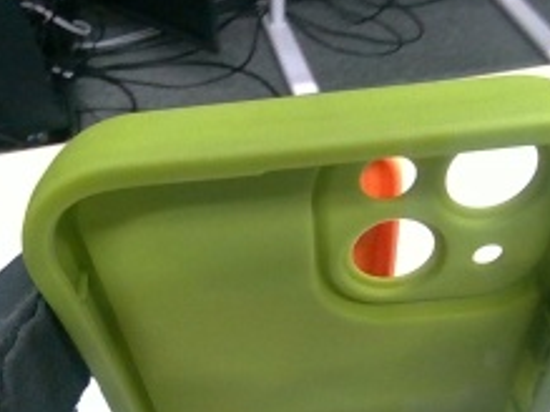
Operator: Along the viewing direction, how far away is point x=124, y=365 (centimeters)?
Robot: 8.4 cm
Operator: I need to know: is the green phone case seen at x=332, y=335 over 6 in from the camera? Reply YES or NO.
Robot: NO
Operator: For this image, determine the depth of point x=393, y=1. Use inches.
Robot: 68.5 in
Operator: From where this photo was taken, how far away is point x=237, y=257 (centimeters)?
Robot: 7.9 cm
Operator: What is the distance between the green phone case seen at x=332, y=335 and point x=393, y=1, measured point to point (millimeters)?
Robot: 1820 mm
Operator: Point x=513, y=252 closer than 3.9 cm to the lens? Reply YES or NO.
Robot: NO
